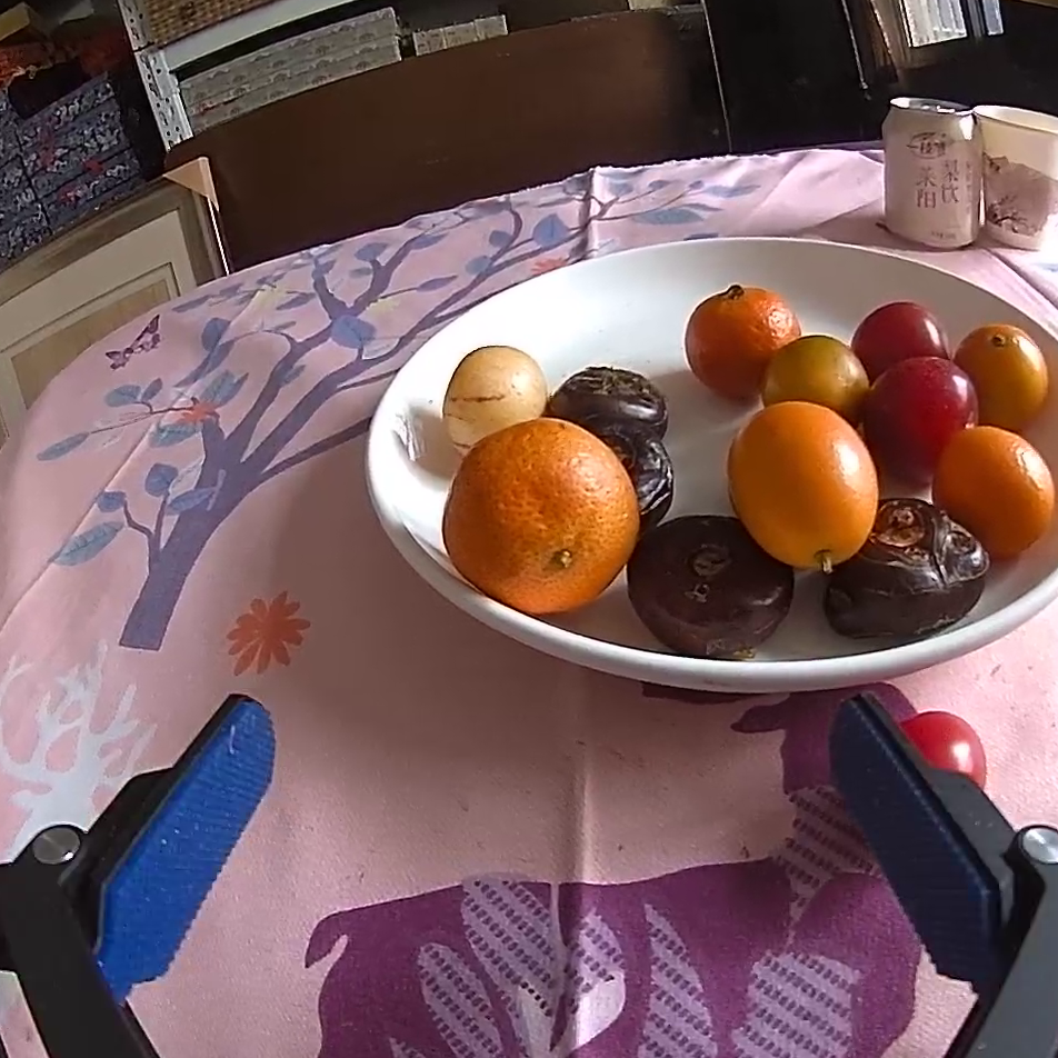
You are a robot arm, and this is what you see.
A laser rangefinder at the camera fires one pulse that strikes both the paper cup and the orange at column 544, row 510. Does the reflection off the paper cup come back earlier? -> No
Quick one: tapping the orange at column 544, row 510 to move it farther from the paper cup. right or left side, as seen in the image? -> Right
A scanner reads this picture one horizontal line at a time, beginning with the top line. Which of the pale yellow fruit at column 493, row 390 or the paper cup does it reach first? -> The paper cup
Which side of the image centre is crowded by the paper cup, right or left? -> Right
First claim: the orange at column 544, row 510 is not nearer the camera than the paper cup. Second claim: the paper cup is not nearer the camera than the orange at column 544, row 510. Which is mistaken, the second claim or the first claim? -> The first claim
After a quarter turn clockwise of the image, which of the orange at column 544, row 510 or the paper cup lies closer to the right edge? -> The paper cup
